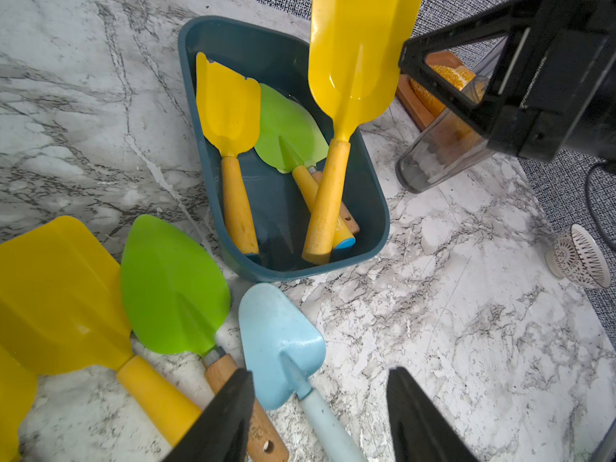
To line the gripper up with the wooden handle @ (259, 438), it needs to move 1.5 inches left.
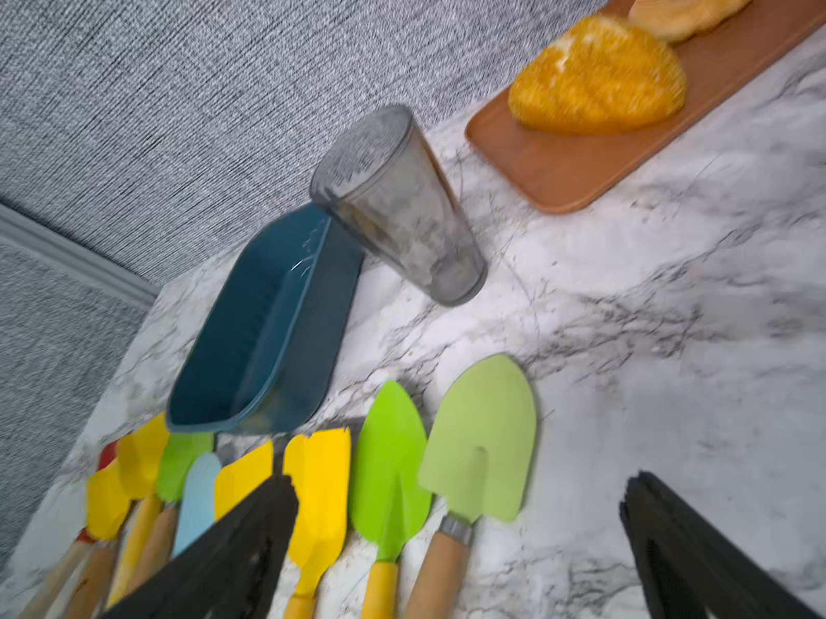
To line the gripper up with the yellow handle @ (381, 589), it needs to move 1.9 inches left.
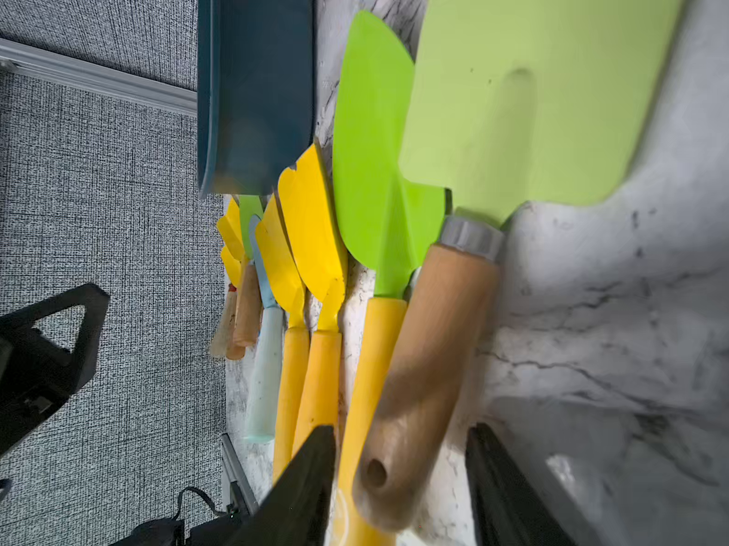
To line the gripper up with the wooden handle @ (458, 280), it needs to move 0.6 inches right.
